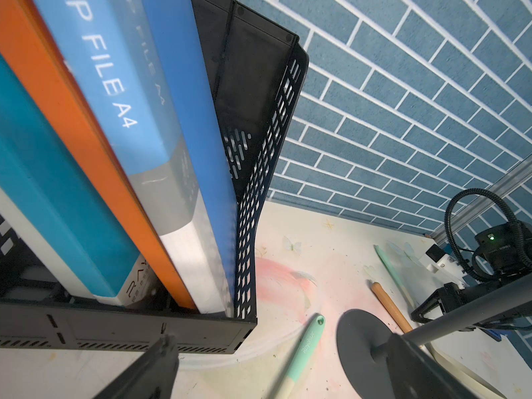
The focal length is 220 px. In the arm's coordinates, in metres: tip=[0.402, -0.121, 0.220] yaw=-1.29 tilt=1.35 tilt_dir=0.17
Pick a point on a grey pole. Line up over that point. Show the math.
Grey pole: pixel (489, 304)
Where the gripper would land: below the picture
Error right in the picture ≈ 0.247 m
Error up in the picture ≈ 0.077 m
Picture right, in the arm's axes = (cos(yaw), sin(yaw)) = (cos(-1.29), sin(-1.29)) = (0.277, -0.961)
Picture up, in the arm's axes = (-sin(yaw), cos(yaw)) = (0.961, 0.277)
Move = error right × picture right + error up × picture up = 0.247 × (0.277, -0.961) + 0.077 × (0.961, 0.277) = (0.142, -0.216) m
Target = tip + move = (0.402, -0.121) + (0.142, -0.216) = (0.544, -0.337) m
Distance to move = √(0.142² + (-0.216)²) = 0.258 m
Already lined up (within 0.02 m)? 0.258 ≥ 0.02, so no
